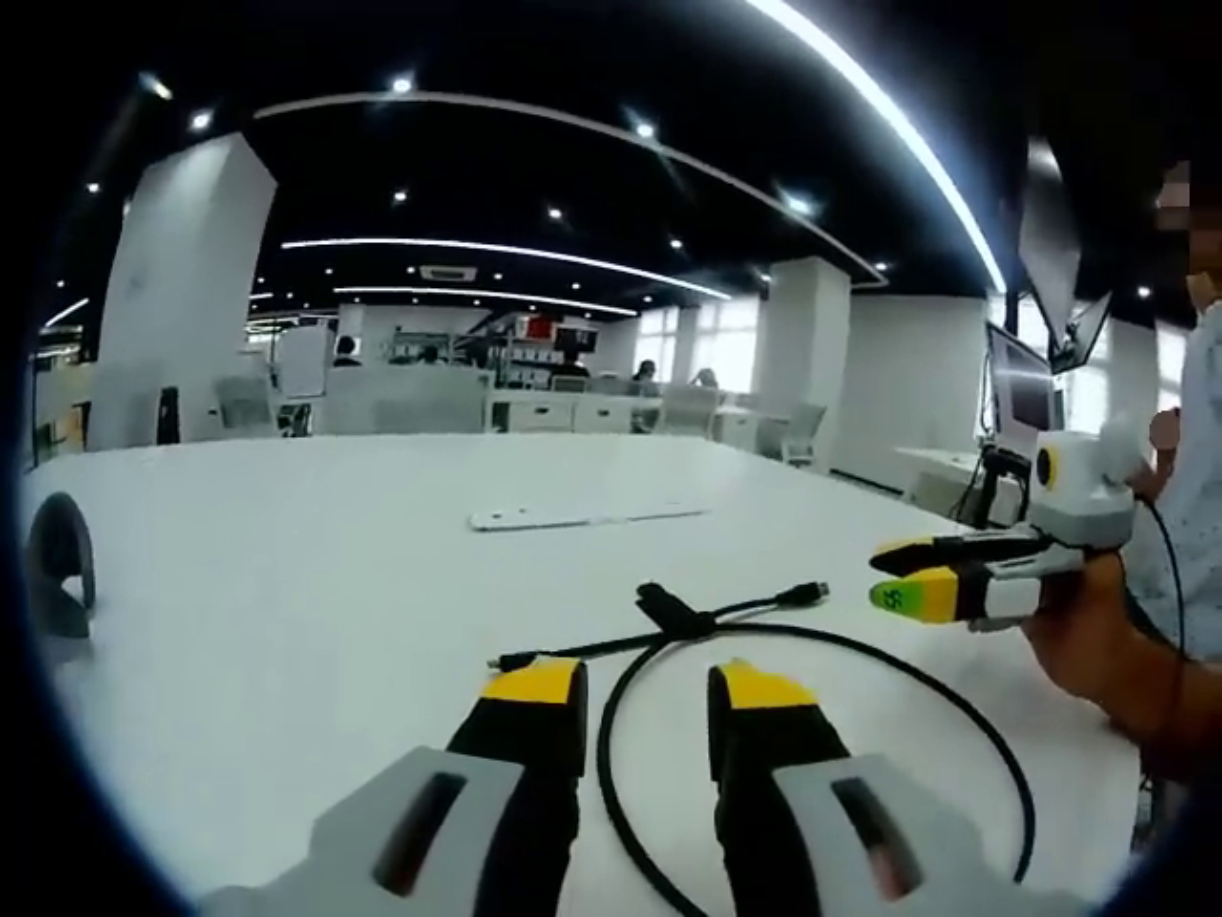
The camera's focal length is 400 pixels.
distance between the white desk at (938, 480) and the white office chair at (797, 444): 65.4 inches
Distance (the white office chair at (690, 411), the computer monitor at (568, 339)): 122.1 inches
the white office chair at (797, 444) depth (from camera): 134.4 inches
